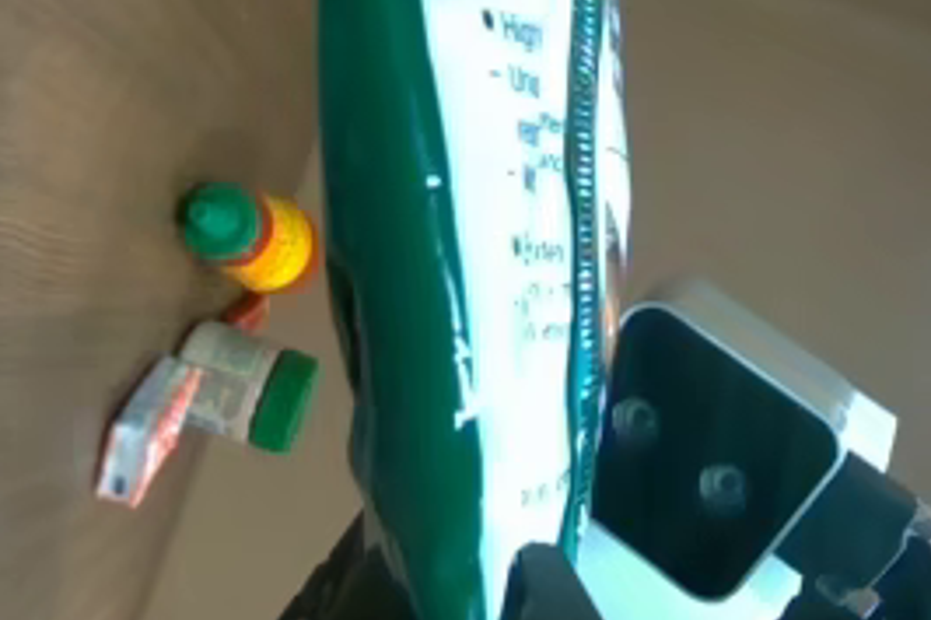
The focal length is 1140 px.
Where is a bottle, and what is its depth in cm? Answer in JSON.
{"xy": [243, 229], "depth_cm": 60.3}
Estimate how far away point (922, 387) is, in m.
0.897
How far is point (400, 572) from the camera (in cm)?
7.8
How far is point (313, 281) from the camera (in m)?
0.891
